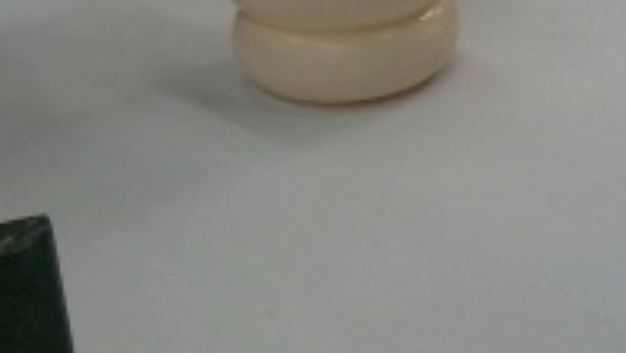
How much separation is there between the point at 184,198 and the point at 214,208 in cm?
1.4

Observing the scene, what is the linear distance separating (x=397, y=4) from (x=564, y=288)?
141 mm

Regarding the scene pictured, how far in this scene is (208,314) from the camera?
0.21 metres

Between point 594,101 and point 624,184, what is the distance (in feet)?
0.21

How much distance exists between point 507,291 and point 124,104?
20.7 cm

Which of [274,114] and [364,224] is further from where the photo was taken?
[274,114]

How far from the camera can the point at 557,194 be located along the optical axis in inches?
9.52

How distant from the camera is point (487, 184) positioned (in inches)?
9.93

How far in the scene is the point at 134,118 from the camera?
329 millimetres

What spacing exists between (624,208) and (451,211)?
57mm

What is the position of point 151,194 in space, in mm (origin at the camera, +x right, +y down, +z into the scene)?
(-58, 7, 272)

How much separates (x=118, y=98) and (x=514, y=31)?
0.20 metres

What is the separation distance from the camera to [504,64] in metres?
0.34

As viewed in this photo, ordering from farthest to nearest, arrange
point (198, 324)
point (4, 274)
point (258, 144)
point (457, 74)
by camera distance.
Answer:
point (457, 74), point (258, 144), point (198, 324), point (4, 274)

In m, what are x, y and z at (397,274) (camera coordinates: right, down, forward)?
(0.026, 0.030, 0.217)

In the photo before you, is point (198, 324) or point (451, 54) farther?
point (451, 54)

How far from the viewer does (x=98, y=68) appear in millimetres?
380

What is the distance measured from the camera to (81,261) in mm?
242

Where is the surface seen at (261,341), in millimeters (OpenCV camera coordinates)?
(-14, 46, 199)

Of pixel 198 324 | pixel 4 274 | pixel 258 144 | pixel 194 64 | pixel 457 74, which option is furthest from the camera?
pixel 194 64

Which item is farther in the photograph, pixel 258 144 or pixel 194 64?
pixel 194 64

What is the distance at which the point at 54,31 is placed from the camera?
0.43m

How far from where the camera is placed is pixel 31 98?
359mm
